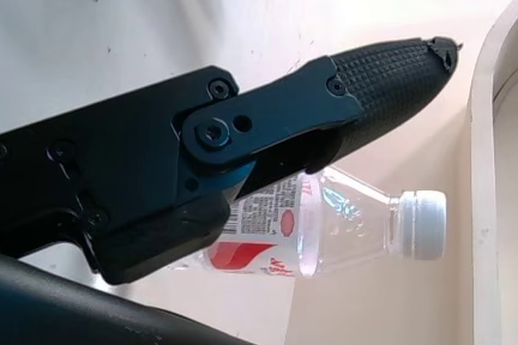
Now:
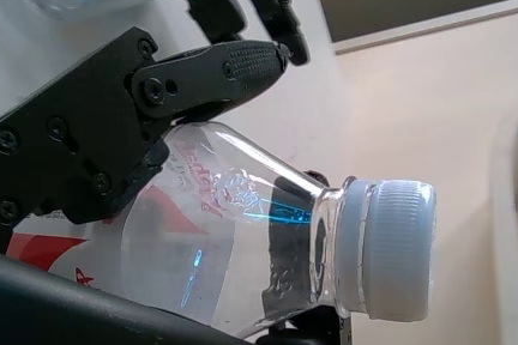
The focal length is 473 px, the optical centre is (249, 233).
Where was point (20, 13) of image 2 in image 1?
out of view
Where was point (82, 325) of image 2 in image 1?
on the gripper
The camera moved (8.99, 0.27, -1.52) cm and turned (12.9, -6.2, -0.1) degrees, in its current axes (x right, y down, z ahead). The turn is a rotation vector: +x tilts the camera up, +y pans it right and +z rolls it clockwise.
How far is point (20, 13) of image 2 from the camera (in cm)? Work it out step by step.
Same point in image 1: out of view, so can't triangulate
Depth by eye ~ 29.0 cm
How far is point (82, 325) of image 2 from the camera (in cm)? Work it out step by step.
Same point in image 1: it moves with the camera, so can't triangulate
Depth by eye ~ 5.9 cm
